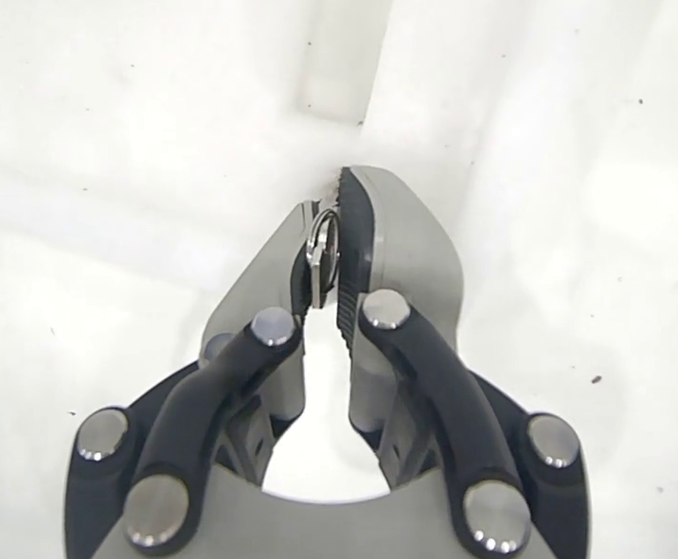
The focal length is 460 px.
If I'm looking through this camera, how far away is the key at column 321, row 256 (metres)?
0.116 m
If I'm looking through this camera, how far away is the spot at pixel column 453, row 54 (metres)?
0.135 m
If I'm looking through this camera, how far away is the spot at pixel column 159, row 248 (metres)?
0.189 m
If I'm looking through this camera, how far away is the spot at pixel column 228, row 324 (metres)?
0.097 m
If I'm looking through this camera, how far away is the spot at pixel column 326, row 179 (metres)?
0.162 m
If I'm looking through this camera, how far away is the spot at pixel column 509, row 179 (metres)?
0.151 m
